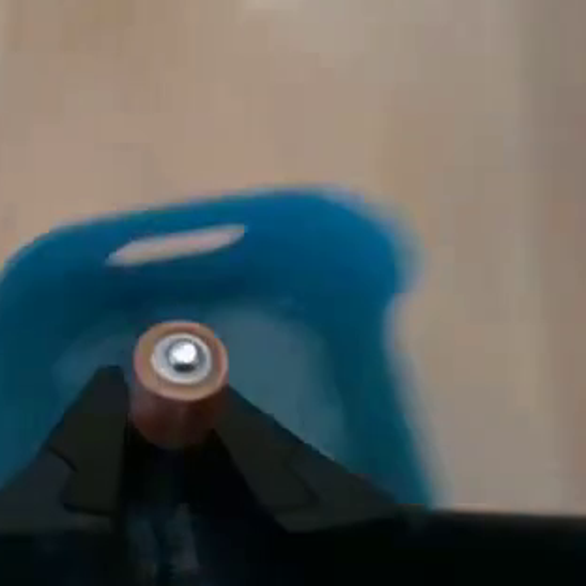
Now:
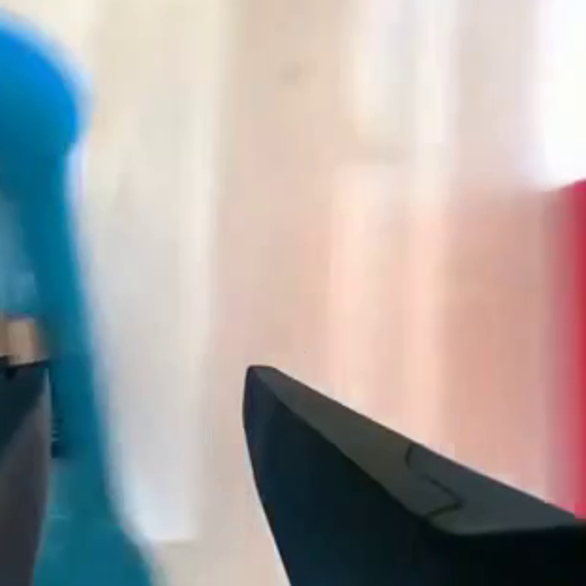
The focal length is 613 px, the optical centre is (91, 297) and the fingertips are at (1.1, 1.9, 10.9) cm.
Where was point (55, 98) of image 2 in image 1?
[377, 254]
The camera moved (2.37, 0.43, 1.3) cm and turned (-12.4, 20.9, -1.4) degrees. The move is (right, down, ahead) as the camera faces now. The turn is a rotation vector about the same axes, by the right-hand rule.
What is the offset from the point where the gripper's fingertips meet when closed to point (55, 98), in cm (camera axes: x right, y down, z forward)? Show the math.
In image 1: (377, 254)
Lens distortion: small
Corrected for the turn = (377, 254) rotated by (12.4, -20.9, 1.4) degrees = (142, 130)
Shift in x = 142 - 55 = 87 px
Pixels from centre = 142 - 91 = 51 px
Depth = (focal length × move right - pixels from centre × move ahead) / shift = (613 × 2.37 - 51 × 1.3) / 87 = (1452.81 - 66.3) / 87 = 1386.51 / 87 = 15.9 cm
Right of the camera = (x - centre x) × depth / focal length = (55 - 91) × 15.9 / 613 = -0.9 cm
Down from the camera = (y - centre y) × depth / focal length = (98 - 297) × 15.9 / 613 = -5.2 cm
Offset = (right, down, depth) - fingertips = (-0.9, -5.2, 15.9) - (1.1, 1.9, 10.9) = (-2.0, -7.1, 5.0) cm
Between the fingers? no
